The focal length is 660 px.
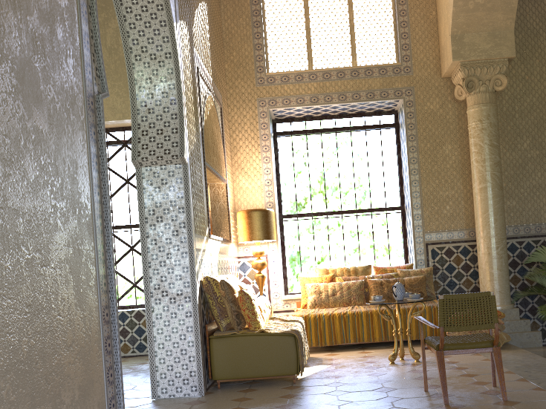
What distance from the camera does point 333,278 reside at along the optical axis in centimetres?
1318

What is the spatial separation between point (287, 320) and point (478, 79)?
6.02 meters

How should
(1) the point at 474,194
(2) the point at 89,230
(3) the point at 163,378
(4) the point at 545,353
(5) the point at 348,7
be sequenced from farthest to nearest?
(5) the point at 348,7 → (1) the point at 474,194 → (4) the point at 545,353 → (3) the point at 163,378 → (2) the point at 89,230

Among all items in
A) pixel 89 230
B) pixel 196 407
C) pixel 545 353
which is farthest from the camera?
pixel 545 353

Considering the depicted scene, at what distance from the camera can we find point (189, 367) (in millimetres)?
8644

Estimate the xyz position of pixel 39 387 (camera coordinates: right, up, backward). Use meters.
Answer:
(-1.37, -1.07, -3.85)

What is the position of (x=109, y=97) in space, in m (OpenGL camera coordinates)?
(-3.41, 2.22, -14.27)

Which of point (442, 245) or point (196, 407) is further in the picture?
point (442, 245)

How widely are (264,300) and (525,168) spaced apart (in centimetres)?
645

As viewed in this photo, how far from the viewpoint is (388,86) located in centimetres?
1387

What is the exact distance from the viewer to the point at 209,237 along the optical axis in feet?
33.7

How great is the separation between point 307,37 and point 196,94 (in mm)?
4891

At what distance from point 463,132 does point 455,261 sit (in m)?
2.69

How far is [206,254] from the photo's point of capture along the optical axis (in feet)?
32.6

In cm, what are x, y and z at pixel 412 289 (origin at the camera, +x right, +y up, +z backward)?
(274, -165, -1268)

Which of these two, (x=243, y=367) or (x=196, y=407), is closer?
(x=196, y=407)

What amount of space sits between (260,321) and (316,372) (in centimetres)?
135

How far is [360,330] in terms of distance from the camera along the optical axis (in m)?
12.1

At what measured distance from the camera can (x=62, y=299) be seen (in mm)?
4324

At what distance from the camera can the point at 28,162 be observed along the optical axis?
4.05m

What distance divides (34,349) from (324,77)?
433 inches

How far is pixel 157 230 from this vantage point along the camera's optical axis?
8.84 metres

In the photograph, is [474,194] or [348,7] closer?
[474,194]
